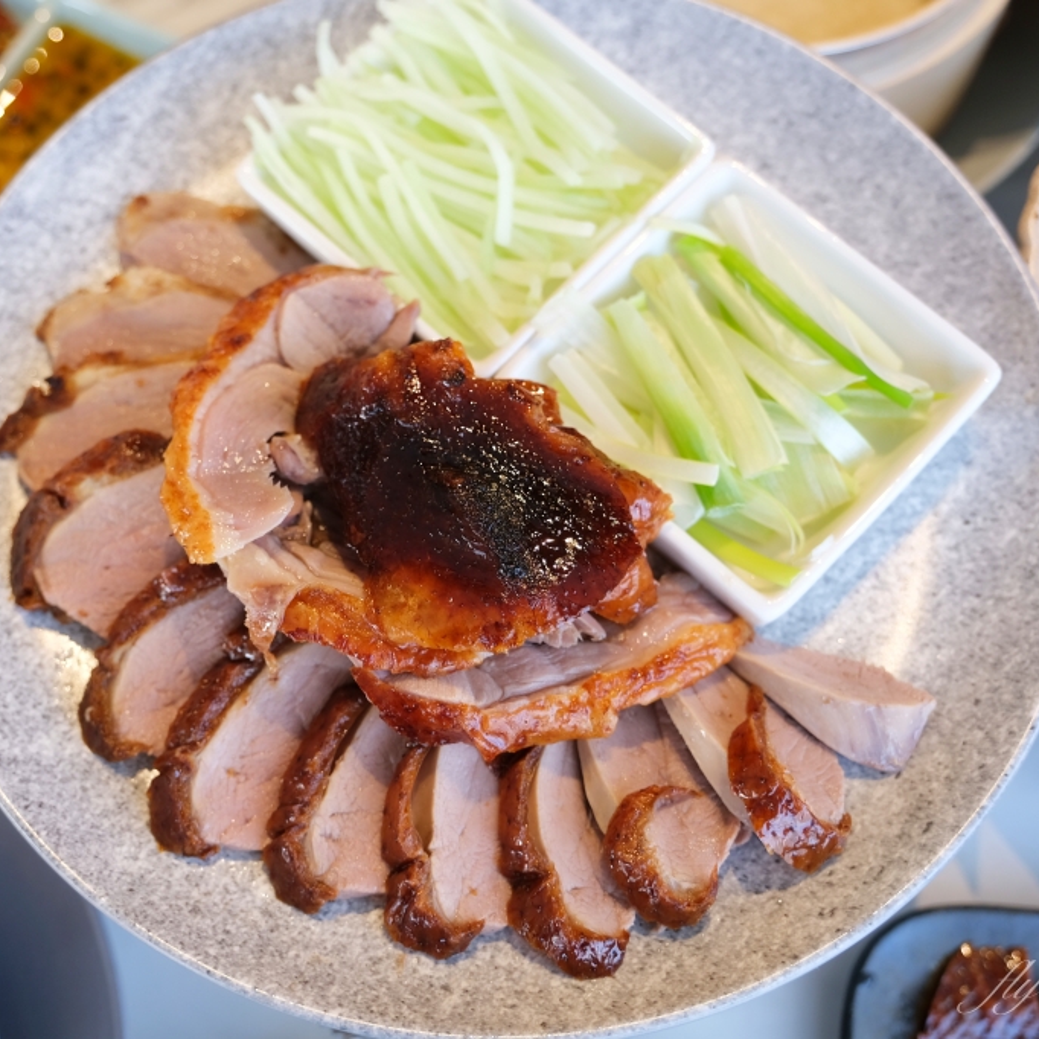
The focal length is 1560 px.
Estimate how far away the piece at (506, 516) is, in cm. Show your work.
Edges: (318, 495), (668, 497)
Real size ≈ 8.6 cm
Size in the image = sqrt((668 - 318)^2 + (497 - 495)^2) = 350 px
Depth = focal length * real size / size in the image = 1560 * 8.6 / 350 = 38.3 cm
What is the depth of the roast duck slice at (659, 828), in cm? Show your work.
Edges: (579, 740), (698, 920)
Real size ≈ 5.1 cm
Size in the image = sqrt((698 - 579)^2 + (920 - 740)^2) = 216 px
Depth = focal length * real size / size in the image = 1560 * 5.1 / 216 = 36.8 cm
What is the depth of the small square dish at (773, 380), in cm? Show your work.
Edges: (612, 263), (883, 512)
Real size ≈ 9.8 cm
Size in the image = sqrt((883 - 612)^2 + (512 - 263)^2) = 368 px
Depth = focal length * real size / size in the image = 1560 * 9.8 / 368 = 41.5 cm
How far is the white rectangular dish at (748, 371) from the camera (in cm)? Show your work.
Edges: (609, 263), (885, 510)
Real size ≈ 9.8 cm
Size in the image = sqrt((885 - 609)^2 + (510 - 263)^2) = 370 px
Depth = focal length * real size / size in the image = 1560 * 9.8 / 370 = 41.3 cm
